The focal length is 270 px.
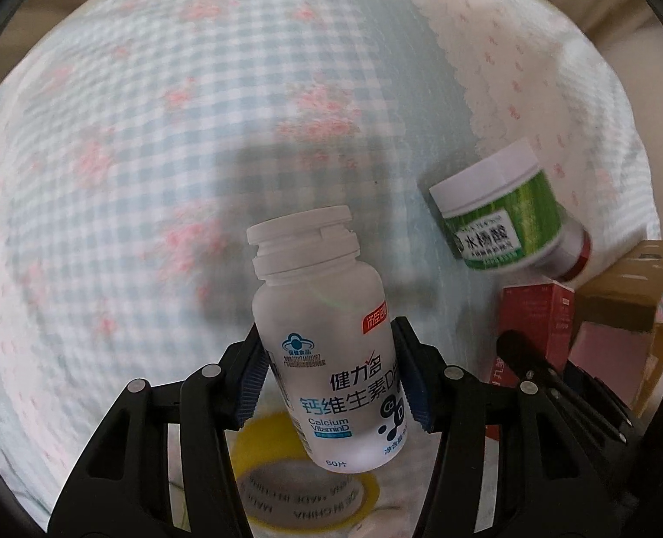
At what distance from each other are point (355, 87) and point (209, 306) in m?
0.156

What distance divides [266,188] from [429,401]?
12.3 cm

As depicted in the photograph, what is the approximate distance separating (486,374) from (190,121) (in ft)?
0.866

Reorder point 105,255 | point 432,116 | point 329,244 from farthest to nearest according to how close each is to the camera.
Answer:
1. point 432,116
2. point 105,255
3. point 329,244

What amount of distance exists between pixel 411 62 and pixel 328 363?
0.195 meters

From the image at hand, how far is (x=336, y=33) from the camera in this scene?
0.437ft

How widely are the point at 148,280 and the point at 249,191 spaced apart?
0.258 feet

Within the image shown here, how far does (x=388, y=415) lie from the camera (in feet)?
0.302

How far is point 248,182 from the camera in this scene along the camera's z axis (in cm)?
13.2

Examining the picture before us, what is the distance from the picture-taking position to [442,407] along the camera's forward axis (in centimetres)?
6.7

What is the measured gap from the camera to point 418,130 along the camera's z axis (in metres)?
0.143

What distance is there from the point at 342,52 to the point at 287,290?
162 millimetres

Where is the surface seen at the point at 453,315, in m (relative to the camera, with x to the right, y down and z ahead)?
(0.076, 0.030, 0.152)

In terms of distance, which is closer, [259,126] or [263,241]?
[263,241]

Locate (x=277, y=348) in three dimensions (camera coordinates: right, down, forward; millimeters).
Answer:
(-18, 28, 88)

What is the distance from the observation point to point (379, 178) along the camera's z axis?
0.142 metres

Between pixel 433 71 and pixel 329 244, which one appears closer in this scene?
pixel 329 244

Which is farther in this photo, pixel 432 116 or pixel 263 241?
pixel 432 116

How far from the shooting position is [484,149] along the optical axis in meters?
0.150

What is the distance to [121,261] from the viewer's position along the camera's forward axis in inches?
4.85

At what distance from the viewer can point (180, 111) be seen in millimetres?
125

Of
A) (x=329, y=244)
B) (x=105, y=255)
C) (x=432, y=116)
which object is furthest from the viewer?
(x=432, y=116)

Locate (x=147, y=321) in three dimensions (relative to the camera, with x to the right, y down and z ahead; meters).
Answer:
(-0.108, 0.032, 0.127)
